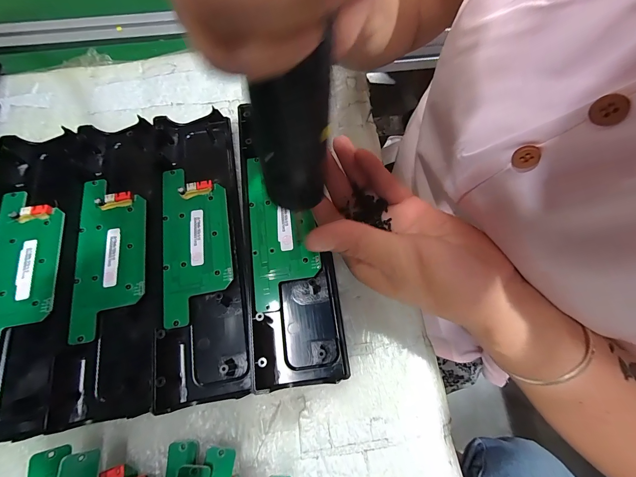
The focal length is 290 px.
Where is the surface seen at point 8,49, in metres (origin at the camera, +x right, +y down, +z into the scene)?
(-0.359, -0.220, 0.342)

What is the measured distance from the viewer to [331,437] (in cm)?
20.5

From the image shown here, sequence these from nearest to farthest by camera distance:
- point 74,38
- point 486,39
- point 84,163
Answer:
1. point 486,39
2. point 84,163
3. point 74,38

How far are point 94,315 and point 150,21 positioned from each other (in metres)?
0.350

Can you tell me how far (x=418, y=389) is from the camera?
8.43 inches

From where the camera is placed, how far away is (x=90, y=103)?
30.5 cm

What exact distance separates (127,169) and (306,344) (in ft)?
0.747

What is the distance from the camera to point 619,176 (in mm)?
117

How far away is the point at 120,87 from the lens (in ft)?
1.020

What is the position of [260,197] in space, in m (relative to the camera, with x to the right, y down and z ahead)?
(-0.050, -0.036, 0.256)

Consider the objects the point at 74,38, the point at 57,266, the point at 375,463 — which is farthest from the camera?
the point at 74,38

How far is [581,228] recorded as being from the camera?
13.0cm

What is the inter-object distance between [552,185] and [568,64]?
51 millimetres

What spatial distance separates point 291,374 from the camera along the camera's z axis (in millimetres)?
214

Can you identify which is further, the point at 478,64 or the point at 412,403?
the point at 412,403

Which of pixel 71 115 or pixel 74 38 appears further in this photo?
pixel 74 38

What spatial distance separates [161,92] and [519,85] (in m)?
0.318

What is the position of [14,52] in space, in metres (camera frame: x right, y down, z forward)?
(-0.353, -0.216, 0.343)

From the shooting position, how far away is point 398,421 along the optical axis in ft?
0.678

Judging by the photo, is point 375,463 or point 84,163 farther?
point 84,163

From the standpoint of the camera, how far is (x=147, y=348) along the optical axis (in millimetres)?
216

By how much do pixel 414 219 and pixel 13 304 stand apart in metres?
0.306

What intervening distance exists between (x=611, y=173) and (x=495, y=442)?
494 millimetres
